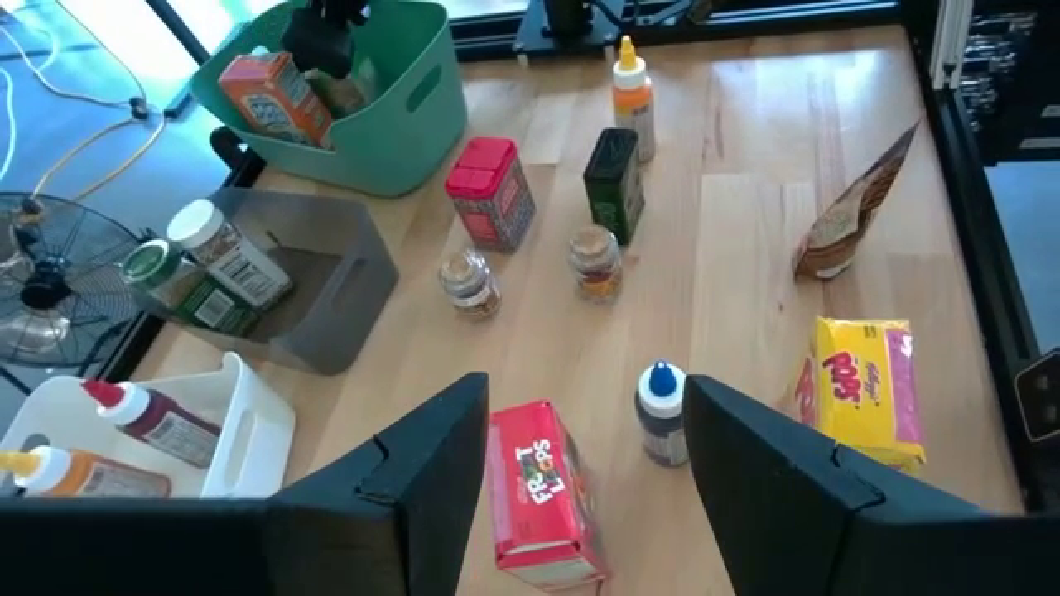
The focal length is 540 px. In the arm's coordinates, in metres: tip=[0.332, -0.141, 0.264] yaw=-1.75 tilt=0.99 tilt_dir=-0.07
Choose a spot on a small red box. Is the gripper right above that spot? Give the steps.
Small red box: pixel (542, 497)
Going straight down, the gripper lands at: (634, 594)
Error right in the image: about -0.034 m
Error up in the image: about 0.024 m
Image right, in the arm's axes = (cos(yaw), sin(yaw)) = (cos(-1.75), sin(-1.75)) = (-0.178, -0.984)
Image up, in the arm's axes = (-sin(yaw), cos(yaw)) = (0.984, -0.178)
Move = error right * image right + error up * image up = -0.034 * (-0.178, -0.984) + 0.024 * (0.984, -0.178) = (0.030, 0.029) m
New position = tip + move = (0.332, -0.141) + (0.030, 0.029) = (0.362, -0.112) m
Distance to move = sqrt(0.030^2 + 0.029^2) = 0.042 m
Lined up (within 0.02 m)? 0.042 >= 0.02, so no
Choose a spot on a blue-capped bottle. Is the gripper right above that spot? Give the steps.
Blue-capped bottle: pixel (661, 411)
Going straight down, the gripper lands at: (634, 594)
Error right in the image: about 0.027 m
Error up in the image: about 0.075 m
Image right, in the arm's axes = (cos(yaw), sin(yaw)) = (cos(-1.75), sin(-1.75)) = (-0.178, -0.984)
Image up, in the arm's axes = (-sin(yaw), cos(yaw)) = (0.984, -0.178)
Move = error right * image right + error up * image up = 0.027 * (-0.178, -0.984) + 0.075 * (0.984, -0.178) = (0.069, -0.040) m
New position = tip + move = (0.332, -0.141) + (0.069, -0.040) = (0.401, -0.181) m
Distance to move = sqrt(0.069^2 + (-0.040)^2) = 0.080 m
Lined up (within 0.02 m)? 0.080 >= 0.02, so no
